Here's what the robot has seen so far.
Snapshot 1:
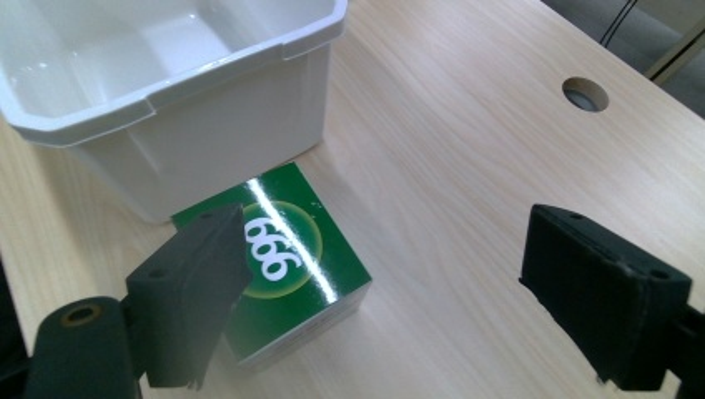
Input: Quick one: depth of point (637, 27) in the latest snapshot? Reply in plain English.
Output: It's 141.8 cm away.
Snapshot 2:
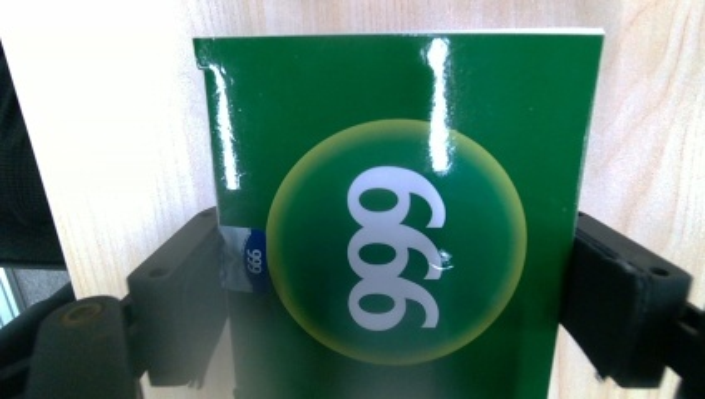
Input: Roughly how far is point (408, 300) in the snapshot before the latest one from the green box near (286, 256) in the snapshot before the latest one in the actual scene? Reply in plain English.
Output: roughly 10.9 cm
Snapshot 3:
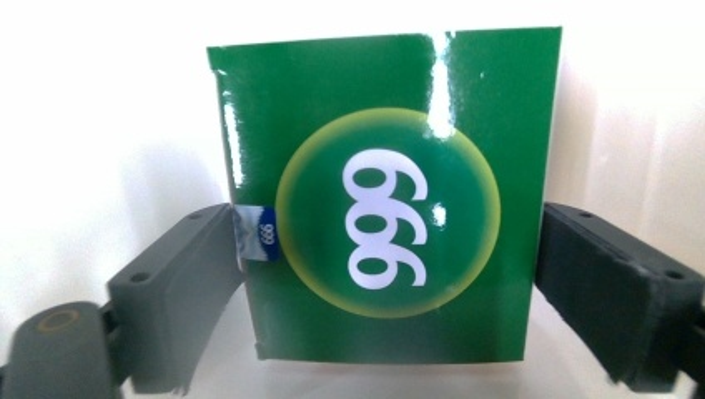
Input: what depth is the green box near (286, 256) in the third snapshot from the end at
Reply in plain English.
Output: Somewhere near 18.5 cm.
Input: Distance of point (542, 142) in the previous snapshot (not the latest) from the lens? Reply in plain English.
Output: I'd estimate 7.0 cm.
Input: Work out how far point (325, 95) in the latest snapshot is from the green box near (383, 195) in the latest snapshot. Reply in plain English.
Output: Roughly 2.3 cm.
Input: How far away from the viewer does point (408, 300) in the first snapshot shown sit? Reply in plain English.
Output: Estimated at 25.5 cm.
